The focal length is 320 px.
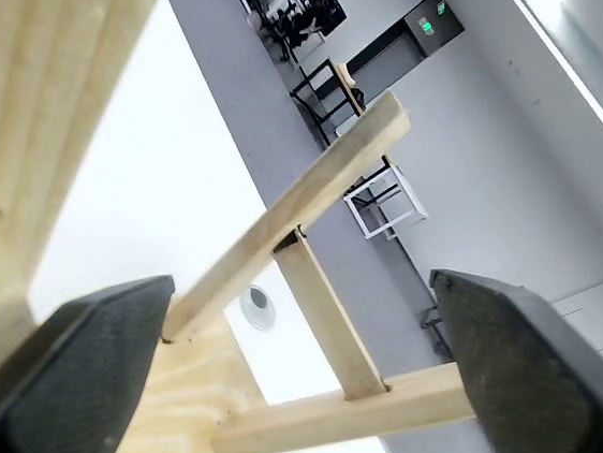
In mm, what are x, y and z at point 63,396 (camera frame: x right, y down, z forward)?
(-41, 29, 56)

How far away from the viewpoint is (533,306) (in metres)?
0.06

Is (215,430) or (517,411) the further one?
(215,430)

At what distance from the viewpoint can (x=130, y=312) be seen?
0.251 feet

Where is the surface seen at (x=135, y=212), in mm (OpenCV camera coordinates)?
(-145, -12, 292)

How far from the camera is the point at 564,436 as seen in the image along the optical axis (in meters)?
0.05

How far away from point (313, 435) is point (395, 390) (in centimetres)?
5.9

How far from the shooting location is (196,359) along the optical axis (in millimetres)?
252

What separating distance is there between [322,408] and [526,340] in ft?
0.53

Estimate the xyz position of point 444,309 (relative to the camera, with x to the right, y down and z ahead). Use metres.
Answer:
(0.041, 0.024, 0.090)

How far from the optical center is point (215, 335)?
0.28 m

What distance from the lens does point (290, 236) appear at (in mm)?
189

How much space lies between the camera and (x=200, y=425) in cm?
22.6

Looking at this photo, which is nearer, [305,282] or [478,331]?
[478,331]

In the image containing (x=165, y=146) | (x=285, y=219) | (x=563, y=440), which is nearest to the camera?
(x=563, y=440)

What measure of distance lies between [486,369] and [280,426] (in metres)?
0.17

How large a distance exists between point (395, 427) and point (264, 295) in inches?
8.65

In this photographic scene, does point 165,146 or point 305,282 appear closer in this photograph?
point 305,282

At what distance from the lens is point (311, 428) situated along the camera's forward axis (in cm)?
18.9

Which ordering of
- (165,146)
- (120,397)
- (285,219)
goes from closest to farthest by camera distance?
(120,397) < (285,219) < (165,146)

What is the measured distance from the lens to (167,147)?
1.228 ft

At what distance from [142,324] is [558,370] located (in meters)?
0.09

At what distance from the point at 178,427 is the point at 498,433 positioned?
21.5 centimetres
